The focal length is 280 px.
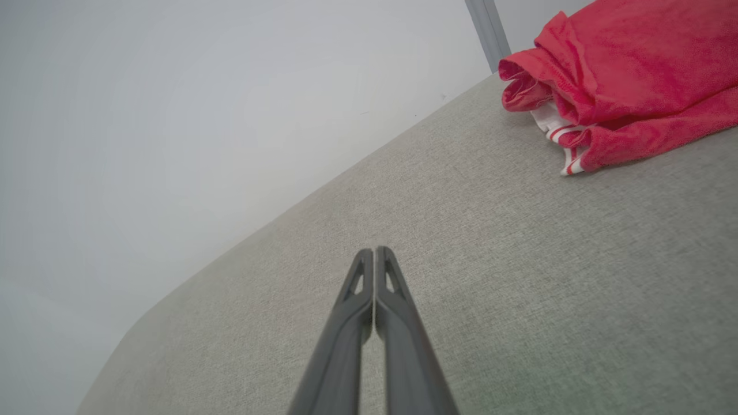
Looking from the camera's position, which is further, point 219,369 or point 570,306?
point 219,369

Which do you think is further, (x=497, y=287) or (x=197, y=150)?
(x=197, y=150)

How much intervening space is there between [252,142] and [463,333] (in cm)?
56.3

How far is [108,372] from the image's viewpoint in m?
0.467

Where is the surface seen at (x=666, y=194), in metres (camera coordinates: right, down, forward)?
(0.166, -0.006, 0.153)

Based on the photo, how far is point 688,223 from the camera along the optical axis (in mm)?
138

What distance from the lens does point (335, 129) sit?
0.609m

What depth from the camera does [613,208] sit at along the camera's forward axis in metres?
0.165

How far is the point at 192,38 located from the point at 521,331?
629 mm

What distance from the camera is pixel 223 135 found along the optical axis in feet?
1.906

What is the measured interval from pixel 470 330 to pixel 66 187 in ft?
2.715

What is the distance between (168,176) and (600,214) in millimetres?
722

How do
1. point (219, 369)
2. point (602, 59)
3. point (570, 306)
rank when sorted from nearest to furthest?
point (570, 306), point (602, 59), point (219, 369)

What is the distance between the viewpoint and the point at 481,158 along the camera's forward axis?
0.869 ft

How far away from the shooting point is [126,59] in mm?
487

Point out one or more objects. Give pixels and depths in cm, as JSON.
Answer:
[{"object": "garment", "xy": [622, 75], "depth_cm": 18.9}]

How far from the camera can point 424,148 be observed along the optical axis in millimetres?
341

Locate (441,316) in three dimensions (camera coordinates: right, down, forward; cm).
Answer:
(4.6, 7.2, 18.3)
